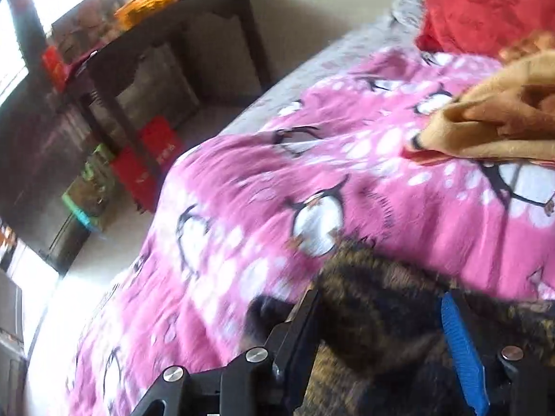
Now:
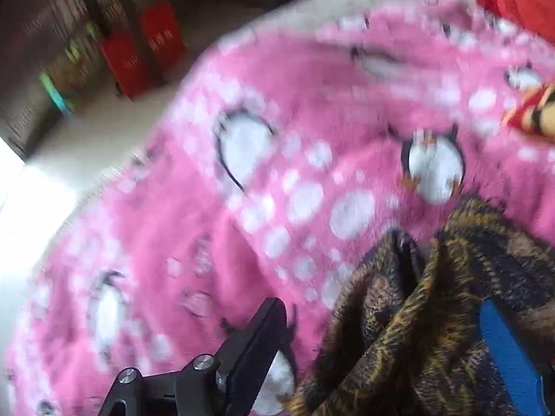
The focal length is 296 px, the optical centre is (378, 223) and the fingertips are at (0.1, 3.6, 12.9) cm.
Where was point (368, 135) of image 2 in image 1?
[268, 211]
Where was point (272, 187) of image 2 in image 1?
[210, 269]
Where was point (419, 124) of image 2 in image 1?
[315, 186]
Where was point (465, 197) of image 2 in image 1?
[341, 241]
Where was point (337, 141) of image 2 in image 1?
[245, 223]
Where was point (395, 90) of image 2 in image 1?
[308, 161]
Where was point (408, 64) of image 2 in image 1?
[331, 131]
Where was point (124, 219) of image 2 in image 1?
[124, 309]
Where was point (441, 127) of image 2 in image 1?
[334, 183]
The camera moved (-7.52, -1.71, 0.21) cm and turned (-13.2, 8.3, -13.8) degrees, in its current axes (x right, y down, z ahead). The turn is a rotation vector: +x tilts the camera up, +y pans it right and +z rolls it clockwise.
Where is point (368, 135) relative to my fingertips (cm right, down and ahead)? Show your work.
Match in image 1: (268, 211)
Lens distortion: small
Corrected for the turn = (268, 211) rotated by (13.2, -8.3, 13.8) degrees = (225, 103)
Parallax in x = 225 - 368 = -143 px
Pixels from centre = 225 - 378 = -153 px
Depth = (focal length × move right - pixels from centre × move ahead) / parallax = (296 × (-7.52) - (-153) × 0.21) / (-143) = (-2225.92 - (-32.13)) / (-143) = -2193.79 / (-143) = 15.3 cm
Right of the camera = (x - centre x) × depth / focal length = (368 - 378) × 15.3 / 296 = -0.5 cm
Down from the camera = (y - centre y) × depth / focal length = (135 - 223) × 15.3 / 296 = -4.5 cm
Offset = (right, down, depth) - fingertips = (-0.5, -4.5, 15.3) - (0.1, 3.6, 12.9) = (-0.6, -8.1, 2.4) cm
If I closed now, would that point be between the fingertips? no
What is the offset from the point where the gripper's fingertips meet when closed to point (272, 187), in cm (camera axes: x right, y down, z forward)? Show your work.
Match in image 1: (210, 269)
Lens distortion: too large to triangulate
Depth ≈ 14.5 cm
Right of the camera ≈ -5.5 cm
Down from the camera ≈ -1.9 cm
Offset = (right, down, depth) - fingertips = (-5.5, -1.9, 14.5) - (0.1, 3.6, 12.9) = (-5.6, -5.5, 1.6) cm
If I closed now, would that point be between the fingertips? no
